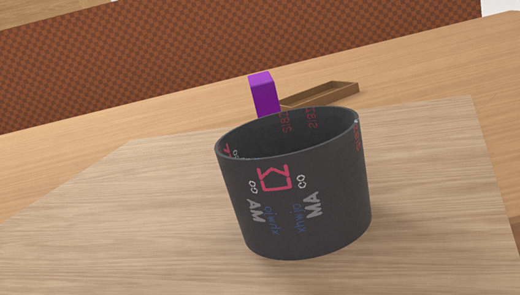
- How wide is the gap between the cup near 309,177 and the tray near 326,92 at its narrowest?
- 6.6 in
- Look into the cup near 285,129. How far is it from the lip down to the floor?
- 1.8 in
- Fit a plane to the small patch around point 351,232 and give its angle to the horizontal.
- 87°
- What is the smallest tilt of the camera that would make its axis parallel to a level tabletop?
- 18°
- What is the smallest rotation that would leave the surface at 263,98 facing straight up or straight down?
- 90°
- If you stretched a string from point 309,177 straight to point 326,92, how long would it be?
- 11.9 in
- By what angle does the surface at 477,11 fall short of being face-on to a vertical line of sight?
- 90°
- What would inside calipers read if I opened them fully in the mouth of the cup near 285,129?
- 2.7 in
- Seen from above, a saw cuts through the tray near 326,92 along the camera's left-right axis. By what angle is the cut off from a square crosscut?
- 66°
